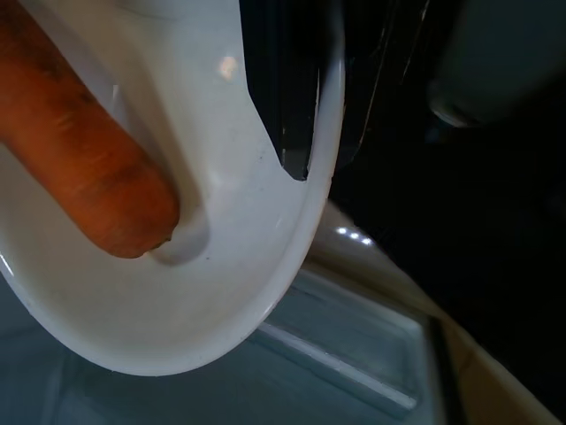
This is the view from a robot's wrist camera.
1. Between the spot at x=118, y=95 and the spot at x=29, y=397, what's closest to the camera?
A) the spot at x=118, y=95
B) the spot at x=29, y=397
A
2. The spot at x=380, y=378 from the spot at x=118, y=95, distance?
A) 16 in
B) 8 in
A
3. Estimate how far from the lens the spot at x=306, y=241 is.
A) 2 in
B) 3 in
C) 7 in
B
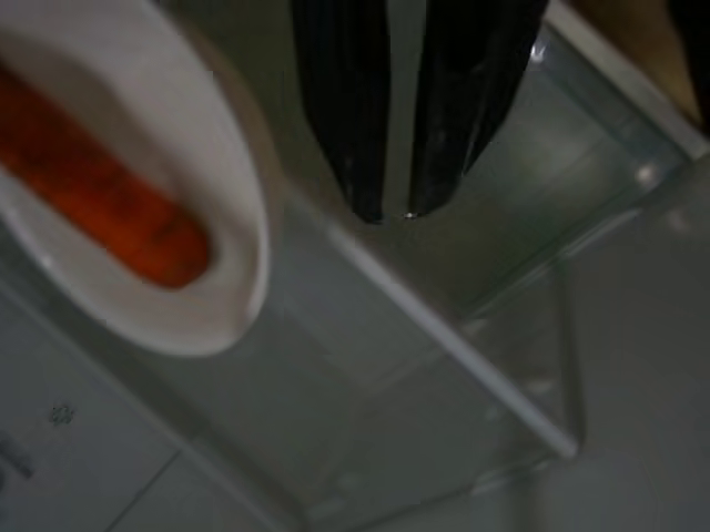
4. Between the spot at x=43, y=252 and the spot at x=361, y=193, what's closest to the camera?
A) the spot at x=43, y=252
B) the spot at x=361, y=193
B
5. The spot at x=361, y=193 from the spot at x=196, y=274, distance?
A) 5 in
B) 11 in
A
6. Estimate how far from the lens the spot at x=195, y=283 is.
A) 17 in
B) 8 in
B
